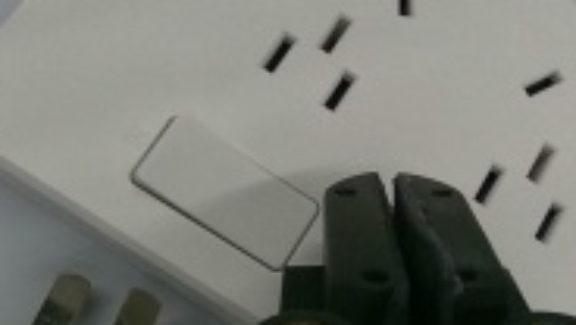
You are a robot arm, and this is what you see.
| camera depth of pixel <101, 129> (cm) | 12 |
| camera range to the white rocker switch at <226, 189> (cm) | 11 |
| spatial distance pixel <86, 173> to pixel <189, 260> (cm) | 2 |
